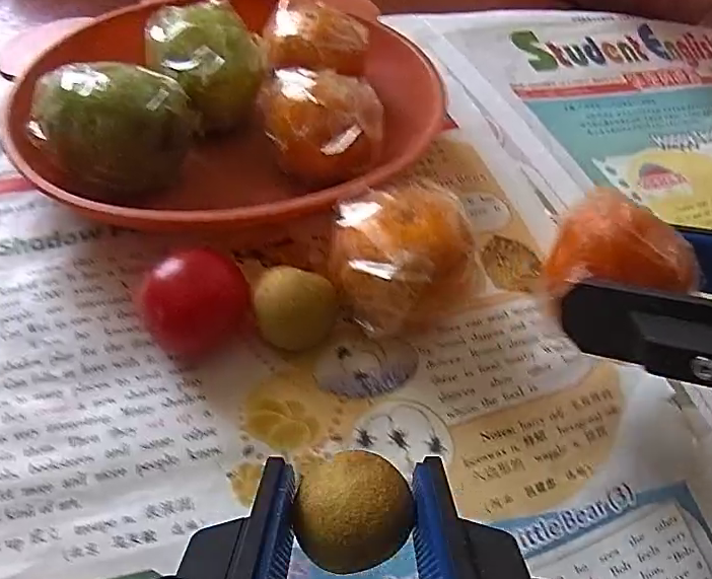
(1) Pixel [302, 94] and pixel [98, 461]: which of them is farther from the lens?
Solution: Pixel [302, 94].
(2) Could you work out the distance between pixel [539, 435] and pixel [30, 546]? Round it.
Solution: 14 cm.
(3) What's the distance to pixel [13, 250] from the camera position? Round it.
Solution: 17 cm.
